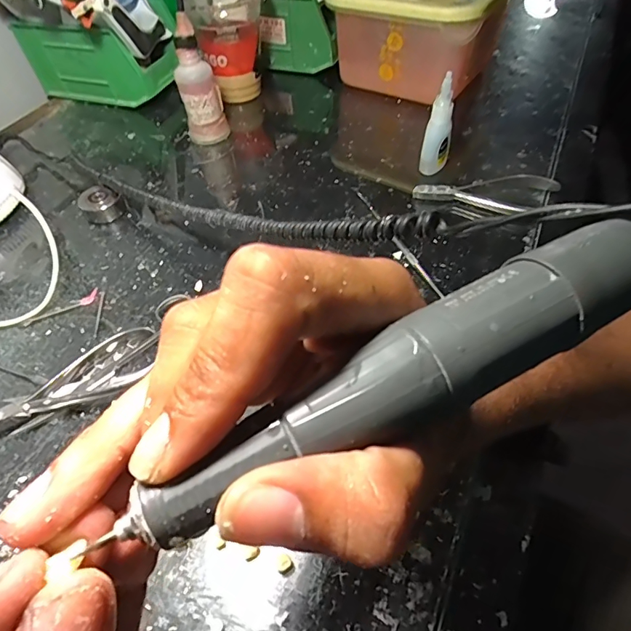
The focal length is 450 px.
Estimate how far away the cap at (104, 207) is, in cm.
41.7
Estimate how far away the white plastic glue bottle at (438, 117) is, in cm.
40.0
